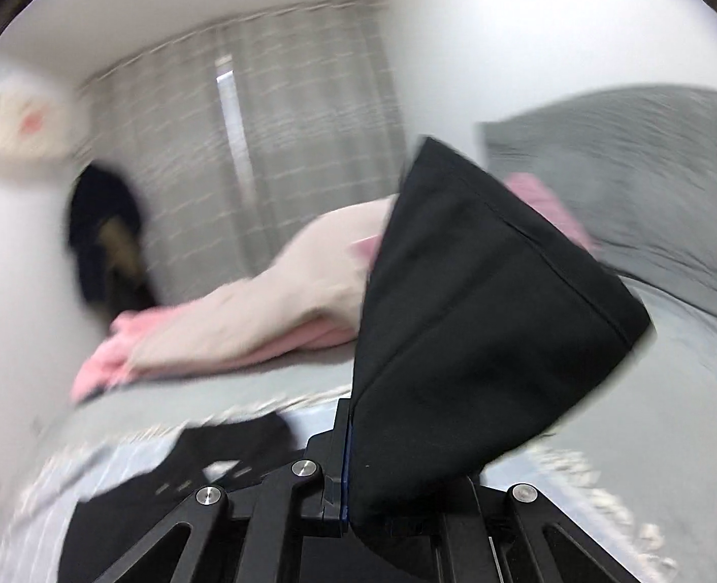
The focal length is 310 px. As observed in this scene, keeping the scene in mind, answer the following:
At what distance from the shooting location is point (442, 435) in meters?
0.062

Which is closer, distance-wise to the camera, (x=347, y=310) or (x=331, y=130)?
(x=347, y=310)

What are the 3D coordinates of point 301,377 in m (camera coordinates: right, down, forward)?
(-0.114, 0.169, 0.593)

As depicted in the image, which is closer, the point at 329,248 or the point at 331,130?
the point at 329,248

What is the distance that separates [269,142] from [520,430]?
83.50 inches

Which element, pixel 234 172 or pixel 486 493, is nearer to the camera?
pixel 486 493

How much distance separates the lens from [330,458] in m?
0.079

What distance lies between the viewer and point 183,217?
1.804 meters

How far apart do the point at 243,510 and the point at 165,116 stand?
2361 millimetres

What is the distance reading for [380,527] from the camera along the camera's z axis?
2.40 inches

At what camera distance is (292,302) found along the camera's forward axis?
0.665 metres

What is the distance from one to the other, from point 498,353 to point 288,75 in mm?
2267

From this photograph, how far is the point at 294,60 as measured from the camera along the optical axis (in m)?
1.676

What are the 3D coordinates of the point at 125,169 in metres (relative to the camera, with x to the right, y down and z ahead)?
(-1.610, -0.889, 1.589)

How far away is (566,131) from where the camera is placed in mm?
850

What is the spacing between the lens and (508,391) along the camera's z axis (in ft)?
0.195

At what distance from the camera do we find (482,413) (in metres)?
0.060

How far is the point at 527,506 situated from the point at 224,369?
0.731 m

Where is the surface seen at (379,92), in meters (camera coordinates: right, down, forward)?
(0.135, -1.426, 1.895)

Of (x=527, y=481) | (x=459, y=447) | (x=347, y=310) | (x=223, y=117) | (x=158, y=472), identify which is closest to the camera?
(x=459, y=447)

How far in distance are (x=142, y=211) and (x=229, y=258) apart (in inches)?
28.70

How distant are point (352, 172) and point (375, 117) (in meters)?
0.449

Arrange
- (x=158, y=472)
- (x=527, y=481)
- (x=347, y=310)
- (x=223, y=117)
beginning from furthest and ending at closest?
(x=223, y=117), (x=347, y=310), (x=158, y=472), (x=527, y=481)
